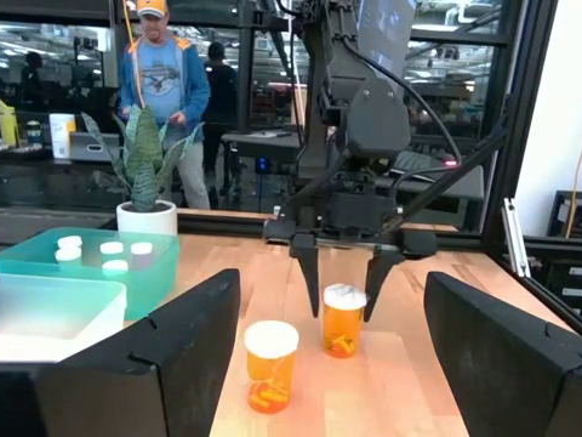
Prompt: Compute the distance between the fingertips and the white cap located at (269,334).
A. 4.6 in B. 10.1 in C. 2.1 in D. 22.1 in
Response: B. 10.1 in

